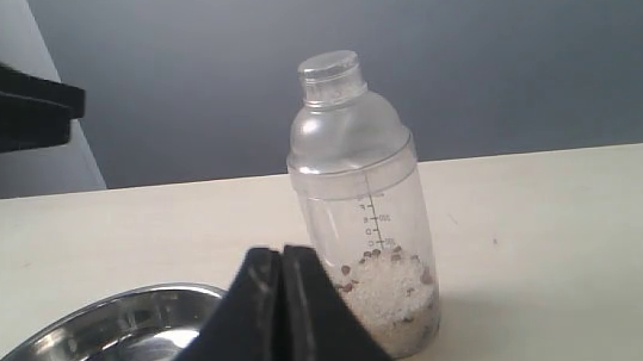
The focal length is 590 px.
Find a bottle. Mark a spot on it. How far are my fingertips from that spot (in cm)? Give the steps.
Where the fingertips would meet: at (283, 285), depth ≈ 12.0 cm
Bottle: at (352, 161), depth ≈ 32.2 cm
Ahead = object depth − fingertip depth = 32.2 − 12.0 = 20.2 cm
Right of the fingertips ≈ 3.7 cm
Down from the fingertips ≈ -1.4 cm
Distance = √(ahead² + right² + down²) = √(20.2² + 3.7² + (-1.4)²) = 20.6 cm
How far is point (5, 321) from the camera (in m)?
0.50
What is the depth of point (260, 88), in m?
0.89
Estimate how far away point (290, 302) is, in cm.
9.3
